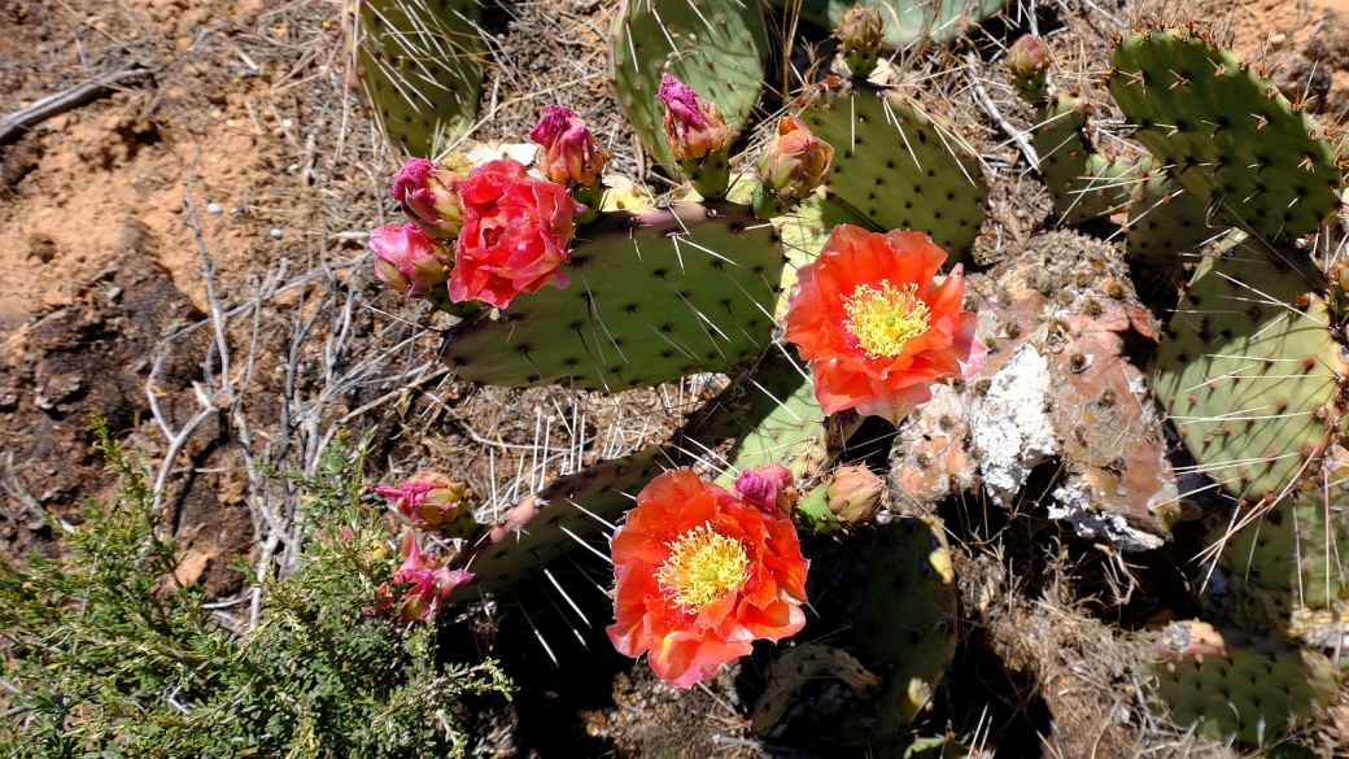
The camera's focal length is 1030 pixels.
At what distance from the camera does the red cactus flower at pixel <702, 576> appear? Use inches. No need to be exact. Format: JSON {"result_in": 13}
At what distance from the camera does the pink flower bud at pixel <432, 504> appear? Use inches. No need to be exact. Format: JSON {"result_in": 16}
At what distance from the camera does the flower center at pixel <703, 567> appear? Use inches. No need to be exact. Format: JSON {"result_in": 13}
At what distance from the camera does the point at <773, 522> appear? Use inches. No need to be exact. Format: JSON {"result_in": 13}
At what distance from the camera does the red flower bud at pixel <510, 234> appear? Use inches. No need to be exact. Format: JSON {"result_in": 12}
